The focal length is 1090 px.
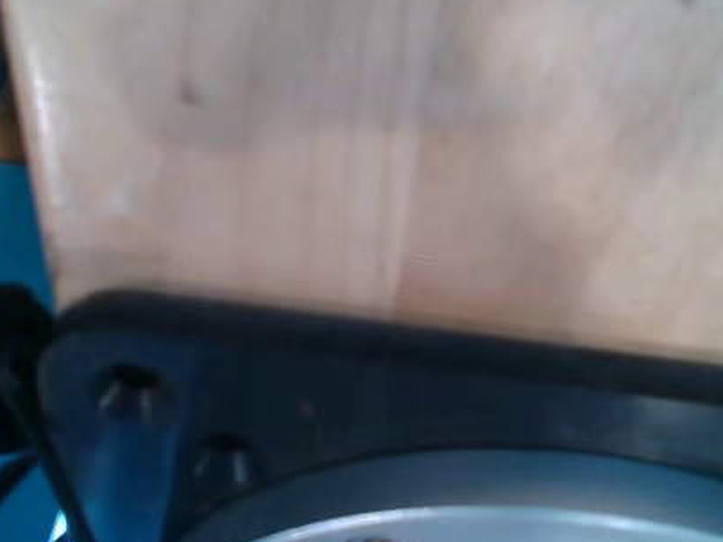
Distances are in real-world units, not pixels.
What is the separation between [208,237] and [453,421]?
39 mm

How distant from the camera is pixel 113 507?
0.157 meters

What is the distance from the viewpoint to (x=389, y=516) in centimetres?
13.6

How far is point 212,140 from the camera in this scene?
11.4 cm

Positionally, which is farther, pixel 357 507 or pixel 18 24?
pixel 357 507

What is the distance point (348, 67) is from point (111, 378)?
2.19 inches

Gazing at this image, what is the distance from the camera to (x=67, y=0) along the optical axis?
103 millimetres

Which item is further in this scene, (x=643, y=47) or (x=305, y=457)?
(x=305, y=457)

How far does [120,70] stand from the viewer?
0.108 m

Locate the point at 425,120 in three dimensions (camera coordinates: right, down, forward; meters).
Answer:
(0.006, -0.015, 0.110)

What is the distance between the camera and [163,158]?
4.57 inches

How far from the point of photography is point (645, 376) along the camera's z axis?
0.132 meters

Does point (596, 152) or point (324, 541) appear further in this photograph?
point (324, 541)

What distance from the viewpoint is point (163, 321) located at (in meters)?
0.132

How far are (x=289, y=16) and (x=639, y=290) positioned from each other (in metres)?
0.052

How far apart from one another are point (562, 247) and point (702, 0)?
0.033m

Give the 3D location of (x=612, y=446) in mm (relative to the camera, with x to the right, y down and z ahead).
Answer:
(31, 21, 136)

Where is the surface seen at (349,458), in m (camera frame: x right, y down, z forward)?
(-0.002, 0.024, 0.141)

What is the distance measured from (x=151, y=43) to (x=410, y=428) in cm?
5.9

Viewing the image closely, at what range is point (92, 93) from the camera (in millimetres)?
110

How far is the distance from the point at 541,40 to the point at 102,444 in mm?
82
